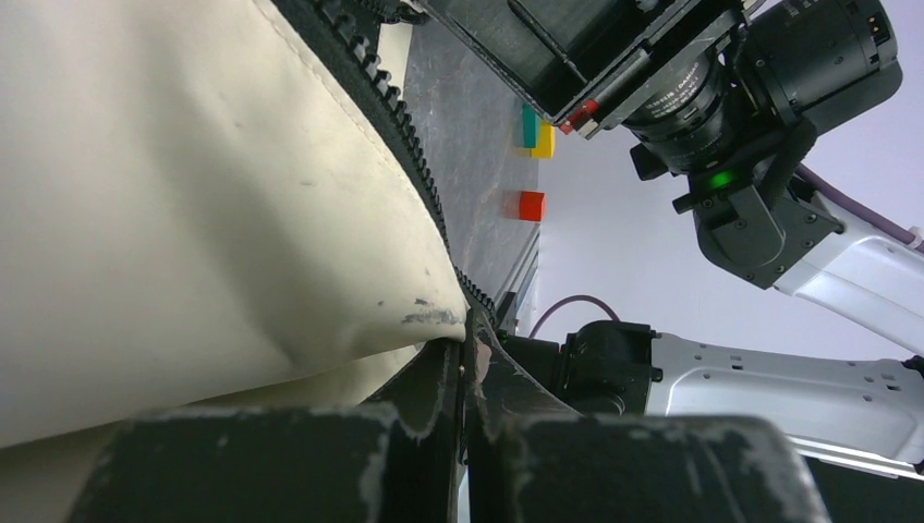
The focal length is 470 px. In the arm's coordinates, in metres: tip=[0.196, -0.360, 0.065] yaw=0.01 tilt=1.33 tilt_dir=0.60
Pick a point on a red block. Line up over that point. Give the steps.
Red block: pixel (531, 205)
Going straight down, the gripper lands at: (336, 306)
Offset right in the image ≈ 0.403 m
Offset up in the image ≈ -0.039 m (measured in the arm's xy plane; from this camera angle, the point appears above the landing spot)
Image right, in the arm's axes = (cos(yaw), sin(yaw)) = (cos(0.01), sin(0.01)) = (1.000, 0.010)
Image up, in the arm's axes = (-sin(yaw), cos(yaw)) = (-0.010, 1.000)
Move = offset right · image right + offset up · image up = 0.403 · (1.000, 0.010) + (-0.039) · (-0.010, 1.000) = (0.403, -0.035) m
Target = tip + move = (0.196, -0.360) + (0.403, -0.035) = (0.599, -0.395) m
Distance to move = √(0.403² + (-0.035)²) = 0.405 m
Lined up to begin with (within 0.02 m)? 0.405 ≥ 0.02, so no
